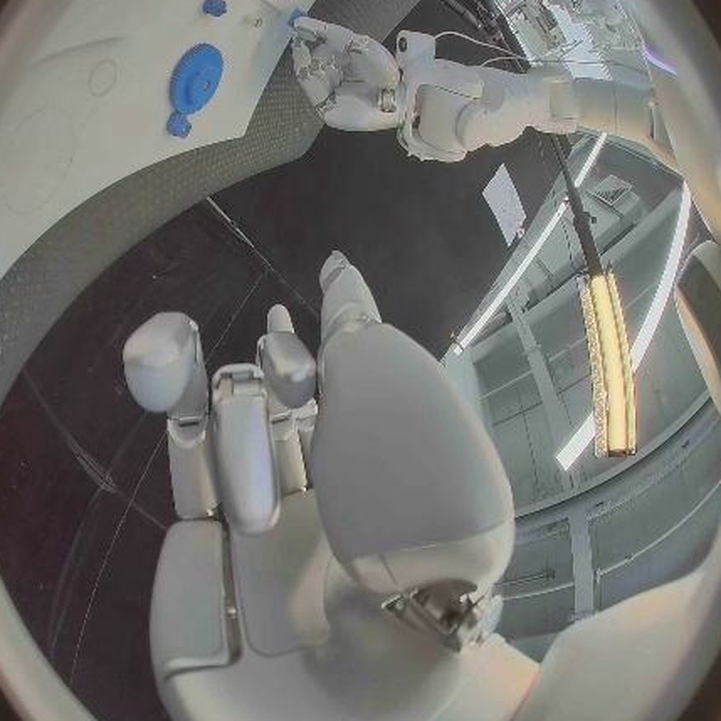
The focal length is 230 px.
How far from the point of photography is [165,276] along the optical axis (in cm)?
60.8

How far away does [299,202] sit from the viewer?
0.854m

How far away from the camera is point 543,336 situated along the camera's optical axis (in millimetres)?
2402

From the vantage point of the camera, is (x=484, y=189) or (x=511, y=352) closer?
(x=484, y=189)

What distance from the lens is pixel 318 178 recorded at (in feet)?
2.710

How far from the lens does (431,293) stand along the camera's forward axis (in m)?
1.128

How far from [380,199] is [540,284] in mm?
2855

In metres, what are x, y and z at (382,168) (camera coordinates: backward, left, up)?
(-0.849, -0.104, 0.667)

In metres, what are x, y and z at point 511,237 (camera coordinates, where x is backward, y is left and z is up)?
(-1.061, -0.873, 0.550)

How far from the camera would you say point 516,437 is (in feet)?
7.764

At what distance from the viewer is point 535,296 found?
2.520 meters

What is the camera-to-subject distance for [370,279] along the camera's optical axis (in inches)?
40.49

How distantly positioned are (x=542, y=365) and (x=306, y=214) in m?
2.451

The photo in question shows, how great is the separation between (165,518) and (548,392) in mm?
2742

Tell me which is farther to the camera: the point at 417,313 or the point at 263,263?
the point at 417,313

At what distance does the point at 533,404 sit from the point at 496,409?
50.8cm

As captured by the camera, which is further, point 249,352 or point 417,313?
point 417,313
